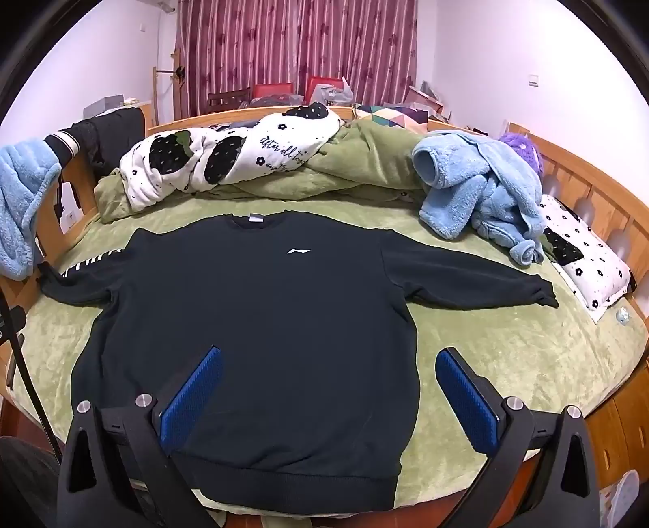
Which is nearer to us in this shot, the spot at pixel (396, 168) or the spot at pixel (437, 327)?

spot at pixel (437, 327)

Which is nearer to us in this shot, the spot at pixel (487, 139) or the spot at pixel (260, 332)?

spot at pixel (260, 332)

Which is nearer to us in this shot, the spot at pixel (284, 376) or the spot at pixel (318, 277)?

spot at pixel (284, 376)

Looking at this photo, what's the depth of the spot at pixel (161, 309) in inches?

14.5

I'd like to know the distance between the spot at pixel (260, 332) and the spot at pixel (318, 277). Give it in inches.

6.0

Say how far the spot at pixel (284, 376) is from the spot at pixel (396, 168). Give it in inches.

23.4

Give the 3D distance separating the spot at pixel (437, 327) and the spot at pixel (161, 309). Give it in inches.

18.9

